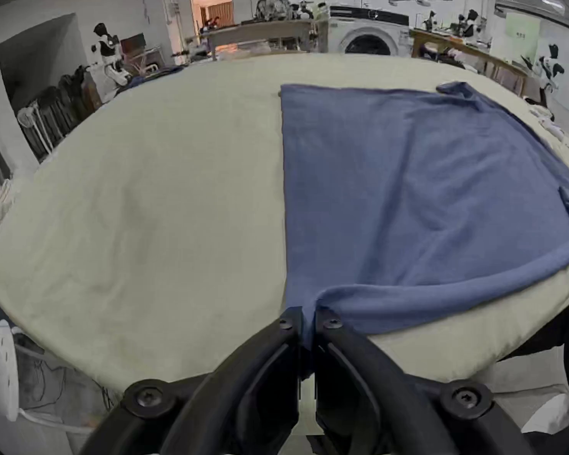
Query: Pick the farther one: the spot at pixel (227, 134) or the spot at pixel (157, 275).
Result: The spot at pixel (227, 134).
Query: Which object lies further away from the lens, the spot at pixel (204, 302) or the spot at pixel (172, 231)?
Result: The spot at pixel (172, 231) sits farther back.
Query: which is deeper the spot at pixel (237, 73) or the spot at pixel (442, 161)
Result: The spot at pixel (237, 73) is more distant.
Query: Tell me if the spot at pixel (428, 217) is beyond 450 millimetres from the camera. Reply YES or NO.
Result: NO.
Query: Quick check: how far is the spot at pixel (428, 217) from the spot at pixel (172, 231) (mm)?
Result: About 261 millimetres, straight-line.
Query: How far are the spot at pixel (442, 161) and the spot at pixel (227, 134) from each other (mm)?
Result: It comes to 309 millimetres.
